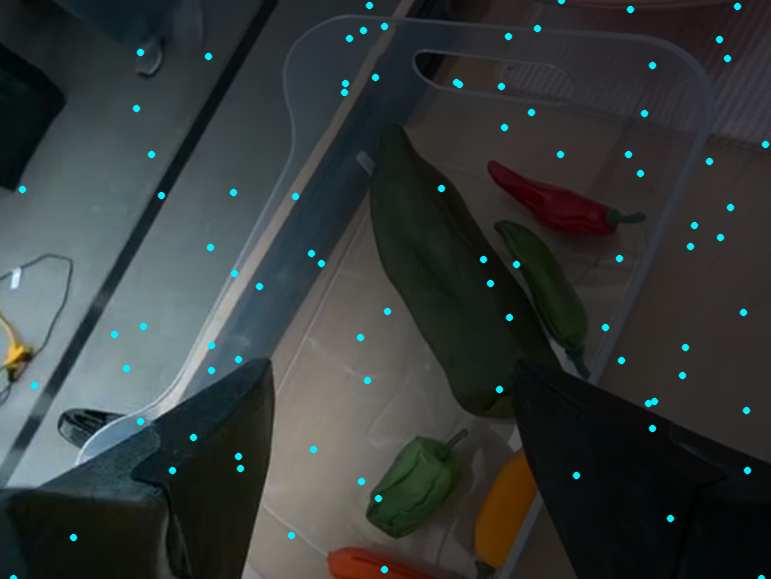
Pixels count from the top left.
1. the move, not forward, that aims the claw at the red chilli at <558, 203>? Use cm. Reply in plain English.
To aim the arm at the red chilli at <558, 203>, jog it 7.1 centimeters right and 2.0 centimeters up.
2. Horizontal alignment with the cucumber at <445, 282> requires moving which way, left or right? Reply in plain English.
To grasp the cucumber at <445, 282>, the jaws have to slide right.
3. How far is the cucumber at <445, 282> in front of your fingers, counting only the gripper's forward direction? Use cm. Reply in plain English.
The forward offset of the cucumber at <445, 282> from the gripper's fingertips along the approach axis is 8.0 centimeters.
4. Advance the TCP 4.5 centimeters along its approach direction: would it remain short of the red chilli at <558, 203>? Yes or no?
yes
